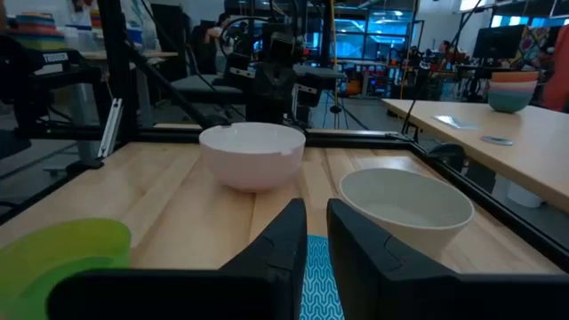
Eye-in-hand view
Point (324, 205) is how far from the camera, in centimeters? Somewhere near 47.6 cm.
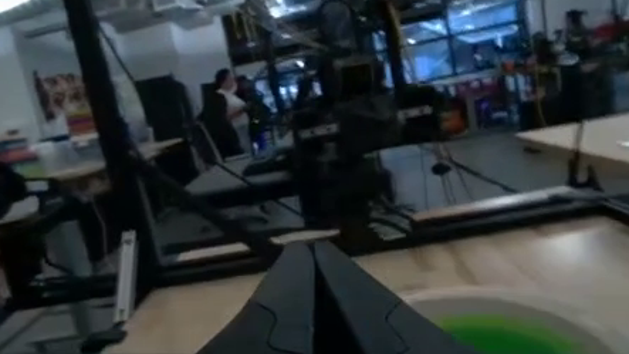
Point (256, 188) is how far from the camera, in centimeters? Somewhere near 124.0 cm.
